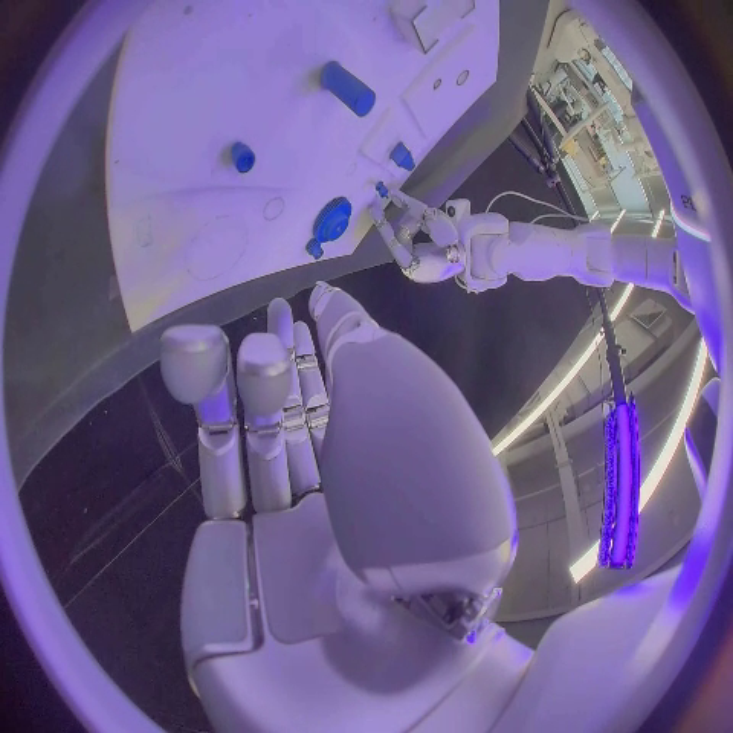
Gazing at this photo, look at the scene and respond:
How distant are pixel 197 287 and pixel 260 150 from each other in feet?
0.407

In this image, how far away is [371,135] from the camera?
0.167 meters

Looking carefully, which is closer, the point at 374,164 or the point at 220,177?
the point at 220,177

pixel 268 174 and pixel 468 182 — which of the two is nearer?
pixel 268 174

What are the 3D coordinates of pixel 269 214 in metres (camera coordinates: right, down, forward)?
(-0.089, -0.120, 0.172)

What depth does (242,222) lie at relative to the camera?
5.99 inches

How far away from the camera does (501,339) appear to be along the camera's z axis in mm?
761

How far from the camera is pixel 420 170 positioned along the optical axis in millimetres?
308

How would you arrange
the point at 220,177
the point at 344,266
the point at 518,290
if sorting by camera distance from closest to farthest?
the point at 220,177, the point at 344,266, the point at 518,290

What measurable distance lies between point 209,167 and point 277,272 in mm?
183

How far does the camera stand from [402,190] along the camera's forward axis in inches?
13.19

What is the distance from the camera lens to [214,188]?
10.5cm

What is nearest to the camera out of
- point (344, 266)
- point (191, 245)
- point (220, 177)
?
point (220, 177)

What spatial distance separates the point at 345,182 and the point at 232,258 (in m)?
0.152

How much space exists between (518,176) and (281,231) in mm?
773

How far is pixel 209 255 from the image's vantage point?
5.89 inches

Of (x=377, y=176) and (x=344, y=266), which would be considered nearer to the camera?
(x=377, y=176)

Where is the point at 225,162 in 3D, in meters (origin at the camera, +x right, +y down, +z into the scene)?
(-0.089, -0.108, 0.093)

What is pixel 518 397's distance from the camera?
32.48 inches

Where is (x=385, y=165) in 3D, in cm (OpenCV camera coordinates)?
(3.5, -21.3, 22.3)

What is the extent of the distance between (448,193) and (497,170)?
203mm

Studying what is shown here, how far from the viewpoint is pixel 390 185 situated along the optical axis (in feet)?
0.950

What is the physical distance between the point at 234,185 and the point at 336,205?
0.144 m
